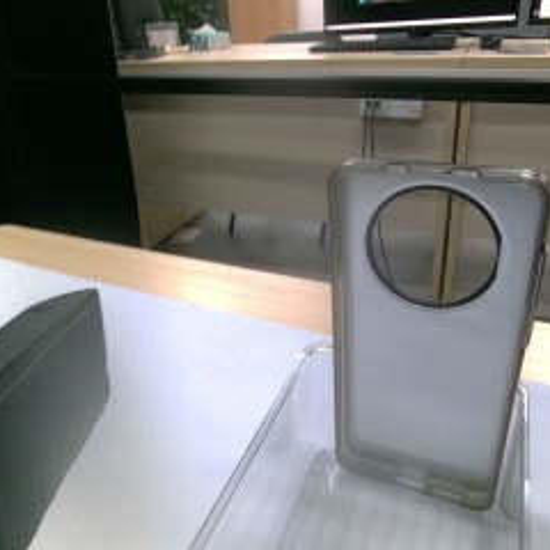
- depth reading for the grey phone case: 8.5 in
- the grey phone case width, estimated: 3.1 in
